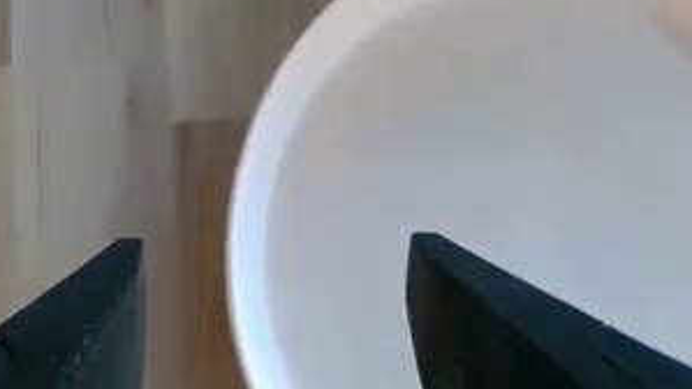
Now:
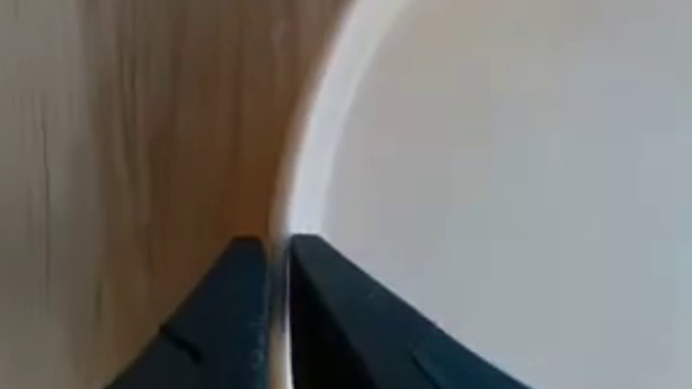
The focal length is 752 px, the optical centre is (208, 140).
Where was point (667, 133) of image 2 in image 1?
[559, 292]
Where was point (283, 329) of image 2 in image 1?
on the gripper
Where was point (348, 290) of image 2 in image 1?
on the gripper
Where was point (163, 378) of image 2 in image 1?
on the gripper
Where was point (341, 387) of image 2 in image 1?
on the gripper
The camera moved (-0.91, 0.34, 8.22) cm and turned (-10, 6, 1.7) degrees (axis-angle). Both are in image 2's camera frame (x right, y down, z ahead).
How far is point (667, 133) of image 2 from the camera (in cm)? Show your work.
Same point in image 1: (559, 292)
Lens distortion: small
Without the rotation = (559, 292) rotated by (10, -6, -1.7) degrees = (464, 147)
Disparity in x = 464 - 667 = -203 px
Pixels from centre = 464 - 208 = 256 px
Depth = (focal length * move right - pixels from centre * move ahead) / disparity = (752 * (-0.91) - 256 * 8.22) / (-203) = (-684.32 - 2104.32) / (-203) = -2788.64 / (-203) = 13.7 cm
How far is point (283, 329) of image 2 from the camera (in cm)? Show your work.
Same point in image 1: it moves with the camera, so can't triangulate
Depth by eye: about 9.5 cm
